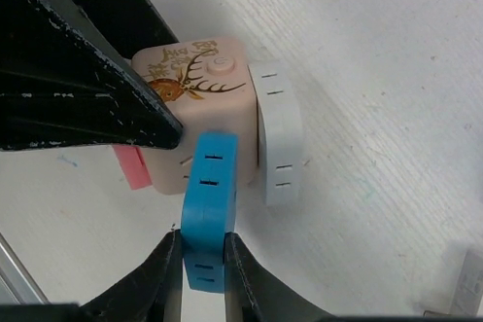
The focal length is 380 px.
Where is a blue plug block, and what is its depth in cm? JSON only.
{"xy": [209, 211], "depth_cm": 13.7}
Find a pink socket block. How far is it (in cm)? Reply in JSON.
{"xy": [200, 77], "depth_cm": 17.1}
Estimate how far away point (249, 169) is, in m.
0.186
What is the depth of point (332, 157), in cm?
22.5
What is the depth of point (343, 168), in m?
0.224
